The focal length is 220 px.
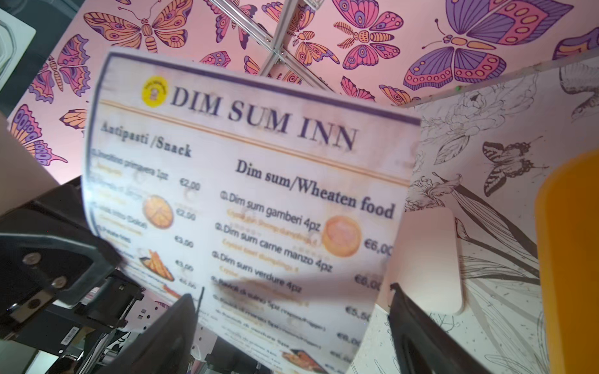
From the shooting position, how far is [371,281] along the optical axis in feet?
0.26

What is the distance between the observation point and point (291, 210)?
8.0cm

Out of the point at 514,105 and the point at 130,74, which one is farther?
the point at 514,105

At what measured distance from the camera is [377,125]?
0.232 ft

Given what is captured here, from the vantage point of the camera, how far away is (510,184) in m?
0.31

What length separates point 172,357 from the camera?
0.265 feet

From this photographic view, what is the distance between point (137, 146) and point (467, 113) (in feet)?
1.73

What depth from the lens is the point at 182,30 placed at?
0.70 metres

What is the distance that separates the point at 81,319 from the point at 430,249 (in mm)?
599

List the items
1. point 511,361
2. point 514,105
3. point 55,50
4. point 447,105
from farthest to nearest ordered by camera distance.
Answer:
point 55,50, point 447,105, point 514,105, point 511,361

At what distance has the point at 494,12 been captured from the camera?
35.0 cm

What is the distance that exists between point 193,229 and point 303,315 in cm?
5.7

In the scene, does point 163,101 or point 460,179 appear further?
point 460,179

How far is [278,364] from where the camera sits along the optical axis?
4.52 inches

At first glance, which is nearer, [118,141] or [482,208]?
[118,141]

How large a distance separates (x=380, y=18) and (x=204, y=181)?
553 mm

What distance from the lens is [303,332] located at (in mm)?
94

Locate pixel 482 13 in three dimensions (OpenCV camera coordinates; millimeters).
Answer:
(297, -262, 361)

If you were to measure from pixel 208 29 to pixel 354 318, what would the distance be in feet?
2.96

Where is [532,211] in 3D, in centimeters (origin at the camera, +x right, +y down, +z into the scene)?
(27.7, 2.7, 27.3)

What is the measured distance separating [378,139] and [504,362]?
29.9 centimetres

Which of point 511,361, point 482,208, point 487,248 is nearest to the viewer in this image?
point 511,361

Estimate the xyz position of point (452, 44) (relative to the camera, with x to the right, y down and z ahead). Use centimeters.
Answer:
(29.6, -25.9, 43.2)
